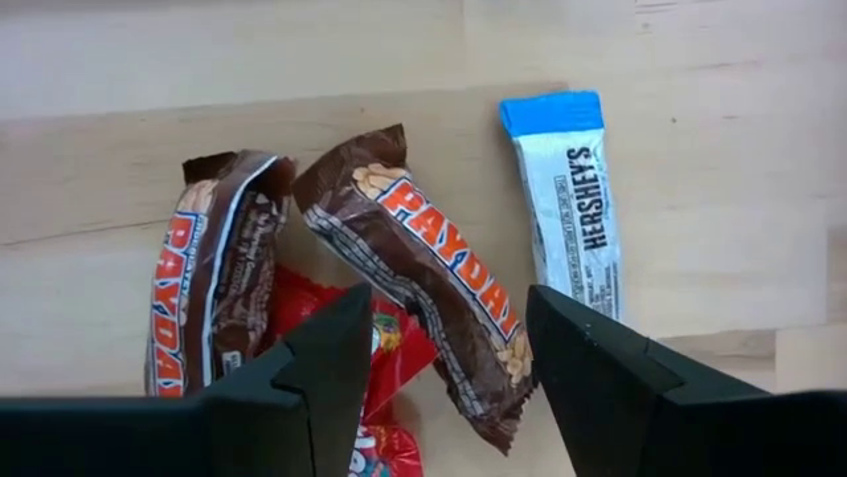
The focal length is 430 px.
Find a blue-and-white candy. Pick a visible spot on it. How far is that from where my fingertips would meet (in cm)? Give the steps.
Where the fingertips would meet: pixel (462, 308), depth ≈ 10.9 cm
Blue-and-white candy: pixel (571, 199), depth ≈ 12.8 cm
Ahead = object depth − fingertip depth = 12.8 − 10.9 = 1.9 cm
Right of the fingertips ≈ 3.4 cm
Down from the fingertips ≈ -2.9 cm
Distance = √(ahead² + right² + down²) = √(1.9² + 3.4² + (-2.9)²) = 4.9 cm
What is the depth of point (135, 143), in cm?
13.5
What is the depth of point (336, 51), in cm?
13.4
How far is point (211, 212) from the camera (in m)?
0.11
